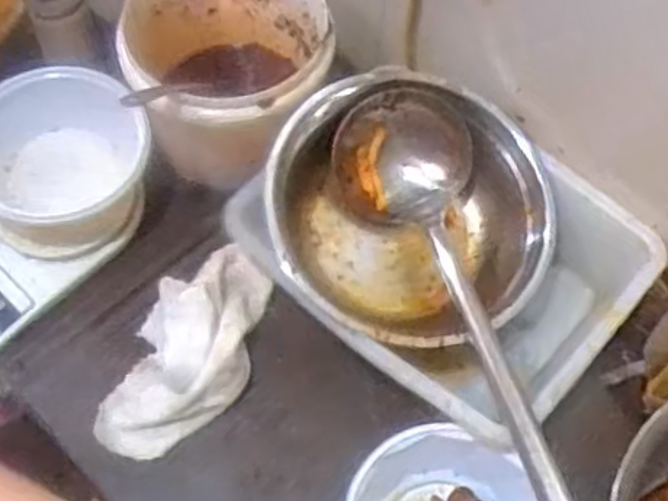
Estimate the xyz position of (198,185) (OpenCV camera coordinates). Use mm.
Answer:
(-134, -64, 872)

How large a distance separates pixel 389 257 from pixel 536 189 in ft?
0.495

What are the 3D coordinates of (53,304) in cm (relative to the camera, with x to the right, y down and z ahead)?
(-26.0, 5.0, 80.9)

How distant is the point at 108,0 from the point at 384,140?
29.8 cm

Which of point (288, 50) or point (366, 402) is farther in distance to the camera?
point (288, 50)

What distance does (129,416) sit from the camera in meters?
0.769

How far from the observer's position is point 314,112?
0.797m

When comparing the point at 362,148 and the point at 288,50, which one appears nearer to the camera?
the point at 362,148

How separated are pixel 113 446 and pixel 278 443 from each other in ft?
0.460

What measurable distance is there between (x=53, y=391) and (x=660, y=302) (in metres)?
0.528

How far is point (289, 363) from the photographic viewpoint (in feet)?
2.685

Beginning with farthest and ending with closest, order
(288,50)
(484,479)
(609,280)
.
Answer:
(288,50) → (609,280) → (484,479)

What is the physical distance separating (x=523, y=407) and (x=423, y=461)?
105mm

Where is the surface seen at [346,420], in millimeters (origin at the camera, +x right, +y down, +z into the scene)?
(10, 147, 774)

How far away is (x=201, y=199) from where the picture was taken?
87.2 centimetres

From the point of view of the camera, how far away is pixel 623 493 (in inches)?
25.24

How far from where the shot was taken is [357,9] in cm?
90.6

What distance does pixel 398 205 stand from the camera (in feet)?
2.739

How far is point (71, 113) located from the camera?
0.862 meters

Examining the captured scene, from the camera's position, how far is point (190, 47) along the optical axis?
934mm

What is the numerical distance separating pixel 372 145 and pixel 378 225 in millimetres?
75

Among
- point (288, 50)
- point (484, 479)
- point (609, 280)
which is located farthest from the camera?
point (288, 50)
